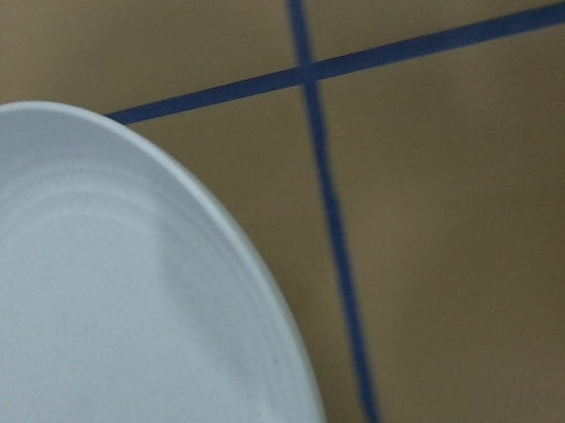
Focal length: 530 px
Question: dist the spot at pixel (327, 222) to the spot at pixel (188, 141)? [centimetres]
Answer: 10.2 centimetres

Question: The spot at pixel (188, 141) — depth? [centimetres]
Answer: 32.9 centimetres

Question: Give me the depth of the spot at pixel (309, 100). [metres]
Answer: 0.297 metres

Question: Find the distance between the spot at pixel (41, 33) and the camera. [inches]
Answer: 14.3 inches

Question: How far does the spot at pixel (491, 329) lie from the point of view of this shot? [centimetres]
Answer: 28.1 centimetres

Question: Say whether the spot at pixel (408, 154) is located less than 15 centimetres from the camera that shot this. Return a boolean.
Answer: False

